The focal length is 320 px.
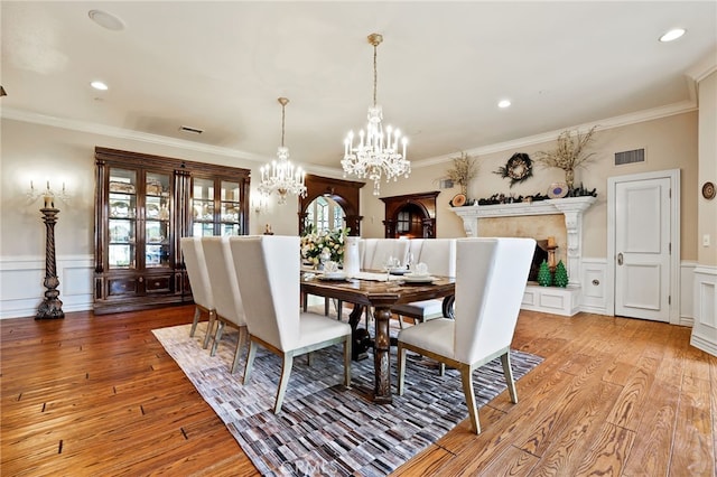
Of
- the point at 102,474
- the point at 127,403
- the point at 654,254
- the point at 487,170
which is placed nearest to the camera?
the point at 102,474

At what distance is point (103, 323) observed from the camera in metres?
3.90

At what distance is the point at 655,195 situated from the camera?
408cm

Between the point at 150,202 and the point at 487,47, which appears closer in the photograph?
the point at 487,47

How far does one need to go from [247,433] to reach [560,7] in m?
3.45

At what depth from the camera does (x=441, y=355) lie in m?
1.84

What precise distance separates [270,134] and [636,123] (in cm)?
519

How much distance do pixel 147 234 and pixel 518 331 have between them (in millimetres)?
5243

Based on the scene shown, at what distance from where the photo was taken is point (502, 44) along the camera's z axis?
2.70 m

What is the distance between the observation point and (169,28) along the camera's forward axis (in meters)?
2.50

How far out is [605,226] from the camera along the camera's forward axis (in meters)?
4.48

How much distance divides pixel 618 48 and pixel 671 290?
3.09 metres

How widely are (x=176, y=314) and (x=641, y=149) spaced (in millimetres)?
6715

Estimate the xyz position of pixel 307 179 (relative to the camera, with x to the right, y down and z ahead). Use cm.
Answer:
(-110, -127, 682)

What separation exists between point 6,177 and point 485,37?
5.87 meters

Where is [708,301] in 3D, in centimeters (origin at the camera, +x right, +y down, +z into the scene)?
(336, 61, 302)

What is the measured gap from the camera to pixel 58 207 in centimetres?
441

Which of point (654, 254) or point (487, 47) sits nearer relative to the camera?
point (487, 47)

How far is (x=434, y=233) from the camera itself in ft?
21.4

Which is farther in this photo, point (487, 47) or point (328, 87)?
point (328, 87)

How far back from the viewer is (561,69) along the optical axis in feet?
10.2

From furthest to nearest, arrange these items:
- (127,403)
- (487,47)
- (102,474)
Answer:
(487,47) → (127,403) → (102,474)

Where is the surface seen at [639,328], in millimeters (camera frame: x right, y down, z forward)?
(3376, 1085, 3795)
